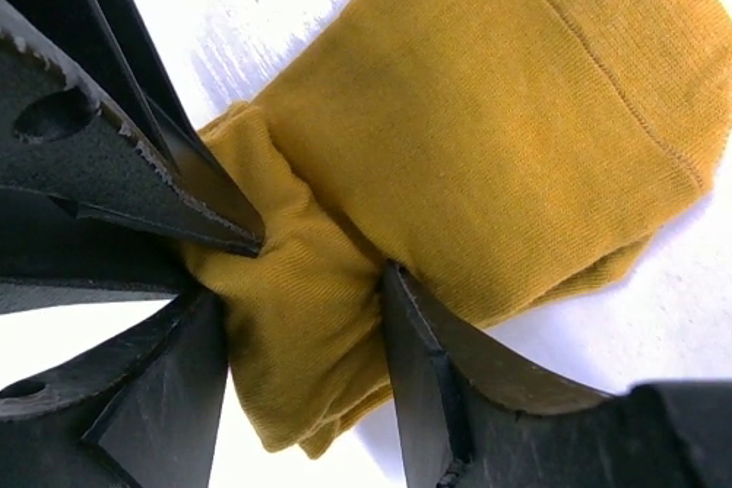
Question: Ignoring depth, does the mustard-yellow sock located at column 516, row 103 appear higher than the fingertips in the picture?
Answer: yes

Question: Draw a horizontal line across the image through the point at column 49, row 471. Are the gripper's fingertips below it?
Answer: no

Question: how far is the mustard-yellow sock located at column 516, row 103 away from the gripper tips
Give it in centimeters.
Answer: ~6.8 centimeters

